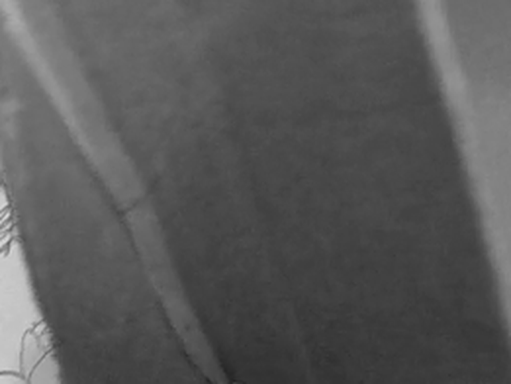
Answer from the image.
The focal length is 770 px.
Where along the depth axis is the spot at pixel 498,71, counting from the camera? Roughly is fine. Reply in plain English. The spot at pixel 498,71 sits 206 millimeters from the camera.
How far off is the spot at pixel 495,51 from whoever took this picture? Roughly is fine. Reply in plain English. The depth at the spot at pixel 495,51 is 208 millimeters.
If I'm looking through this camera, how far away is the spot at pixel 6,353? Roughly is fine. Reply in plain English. In camera coordinates, the spot at pixel 6,353 has a depth of 192 millimeters.
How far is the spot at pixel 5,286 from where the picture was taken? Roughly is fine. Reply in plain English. Along the camera's viewing axis, the spot at pixel 5,286 is 198 millimeters out.
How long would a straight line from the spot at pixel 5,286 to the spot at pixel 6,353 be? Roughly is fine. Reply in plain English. The distance from the spot at pixel 5,286 to the spot at pixel 6,353 is 16 millimeters.
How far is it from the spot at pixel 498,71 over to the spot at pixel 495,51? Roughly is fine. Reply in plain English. Going straight from the spot at pixel 498,71 to the spot at pixel 495,51 covers 6 millimeters.
